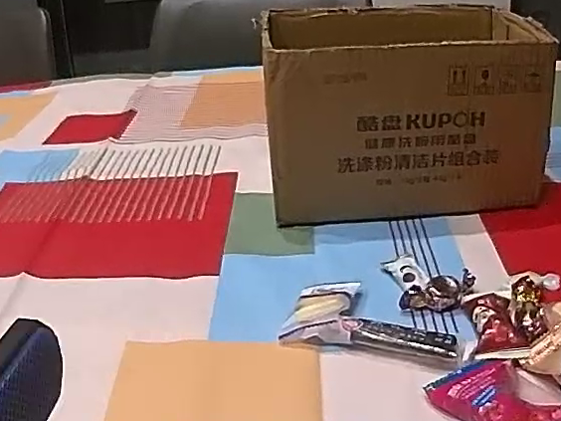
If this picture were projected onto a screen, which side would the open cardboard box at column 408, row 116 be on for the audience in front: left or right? right
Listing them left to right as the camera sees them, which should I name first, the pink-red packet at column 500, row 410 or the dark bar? the dark bar
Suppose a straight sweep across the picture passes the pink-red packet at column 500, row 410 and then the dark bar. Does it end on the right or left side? left
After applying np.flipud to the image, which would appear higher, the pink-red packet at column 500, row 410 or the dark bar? the pink-red packet
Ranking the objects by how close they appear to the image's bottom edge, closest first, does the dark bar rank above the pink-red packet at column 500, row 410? no
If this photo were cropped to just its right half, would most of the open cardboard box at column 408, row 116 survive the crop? yes
